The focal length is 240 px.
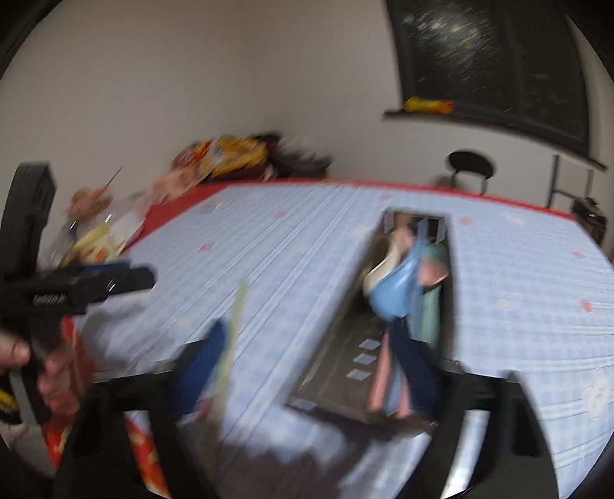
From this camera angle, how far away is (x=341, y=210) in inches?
17.26

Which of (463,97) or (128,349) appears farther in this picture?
(463,97)

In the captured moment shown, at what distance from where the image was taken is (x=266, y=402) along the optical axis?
15.6 centimetres

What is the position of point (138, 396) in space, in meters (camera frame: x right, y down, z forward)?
(-0.056, 0.047, 0.053)

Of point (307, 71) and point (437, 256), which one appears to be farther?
point (307, 71)

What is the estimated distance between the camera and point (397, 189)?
51.0 centimetres

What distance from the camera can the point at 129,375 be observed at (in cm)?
17.4

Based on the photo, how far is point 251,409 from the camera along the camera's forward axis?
0.494ft

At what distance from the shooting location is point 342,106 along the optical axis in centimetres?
108.4

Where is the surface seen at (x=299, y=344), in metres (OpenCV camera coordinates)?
(-0.006, 0.080, 0.202)

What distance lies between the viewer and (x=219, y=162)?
0.941 meters

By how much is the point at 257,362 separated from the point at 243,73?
4.865 ft

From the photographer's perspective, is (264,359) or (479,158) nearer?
(264,359)

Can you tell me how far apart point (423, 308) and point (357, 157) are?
1191 millimetres

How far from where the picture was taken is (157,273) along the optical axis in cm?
33.6

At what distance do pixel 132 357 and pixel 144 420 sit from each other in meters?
0.085

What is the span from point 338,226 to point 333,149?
1.023 meters
